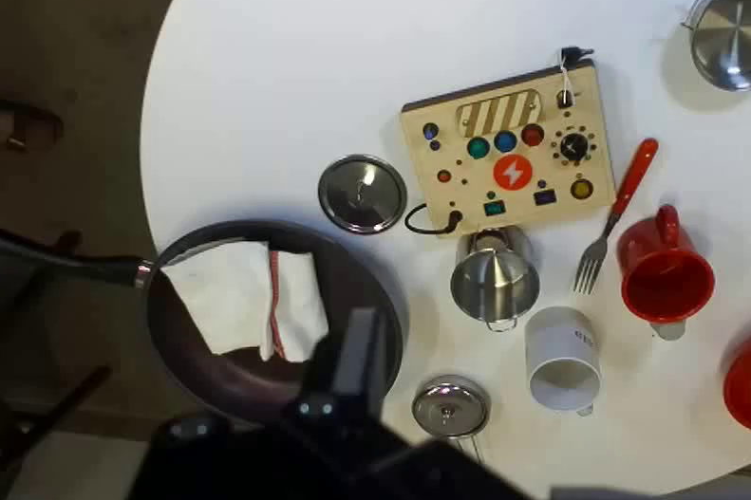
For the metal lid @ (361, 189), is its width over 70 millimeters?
yes
